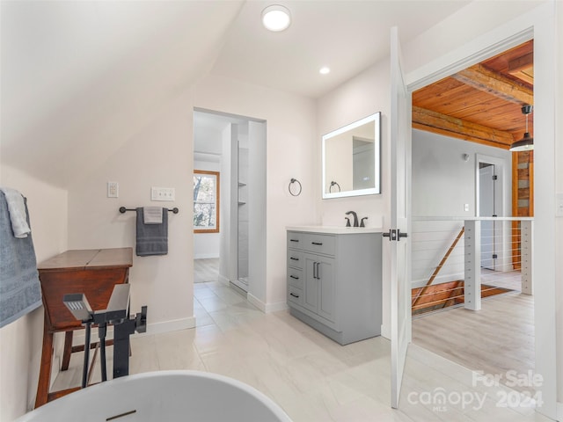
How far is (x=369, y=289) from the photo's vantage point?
2.47 m

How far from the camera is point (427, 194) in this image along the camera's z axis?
161 inches

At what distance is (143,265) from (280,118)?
2155mm

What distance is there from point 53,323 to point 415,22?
3070 mm

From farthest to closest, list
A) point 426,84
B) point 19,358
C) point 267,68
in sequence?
point 267,68
point 426,84
point 19,358

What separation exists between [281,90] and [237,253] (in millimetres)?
2433

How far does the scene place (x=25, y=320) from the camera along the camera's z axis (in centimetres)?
128

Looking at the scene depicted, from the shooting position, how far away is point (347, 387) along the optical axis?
5.65 feet

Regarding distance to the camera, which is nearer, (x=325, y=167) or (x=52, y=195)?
(x=52, y=195)

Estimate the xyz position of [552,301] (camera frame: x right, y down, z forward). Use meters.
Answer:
(1.48, 0.49, 1.50)

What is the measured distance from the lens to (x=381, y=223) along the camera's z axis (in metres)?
2.58

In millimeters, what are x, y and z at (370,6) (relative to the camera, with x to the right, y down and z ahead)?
(630, -1442, 1944)

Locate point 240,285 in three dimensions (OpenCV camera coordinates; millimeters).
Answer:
(-590, 1071, 3975)

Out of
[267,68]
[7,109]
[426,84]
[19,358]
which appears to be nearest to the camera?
[7,109]

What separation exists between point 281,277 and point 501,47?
9.01 feet

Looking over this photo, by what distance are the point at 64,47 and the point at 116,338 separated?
792 millimetres

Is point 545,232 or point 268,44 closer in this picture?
point 545,232

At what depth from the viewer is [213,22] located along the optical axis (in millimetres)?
1614

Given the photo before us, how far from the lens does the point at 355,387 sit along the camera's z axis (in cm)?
173

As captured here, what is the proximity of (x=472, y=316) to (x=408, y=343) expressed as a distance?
1330 millimetres

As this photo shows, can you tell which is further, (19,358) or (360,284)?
(360,284)

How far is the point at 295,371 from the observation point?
6.23 ft

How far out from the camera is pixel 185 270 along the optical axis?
2635mm
